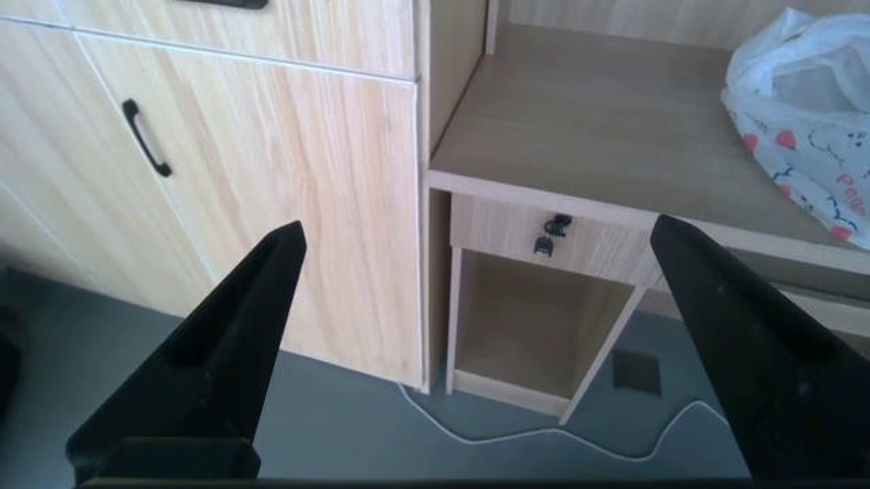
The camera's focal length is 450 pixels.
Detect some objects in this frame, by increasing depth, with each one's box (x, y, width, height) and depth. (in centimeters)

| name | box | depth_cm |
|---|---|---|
| wooden cabinet | [64, 0, 352, 79] | 45.1 |
| wooden cabinet | [80, 35, 341, 349] | 60.8 |
| white plastic bag | [722, 8, 148, 241] | 63.0 |
| wooden cabinet | [0, 22, 213, 293] | 74.5 |
| wooden cabinet | [447, 247, 192, 173] | 105.2 |

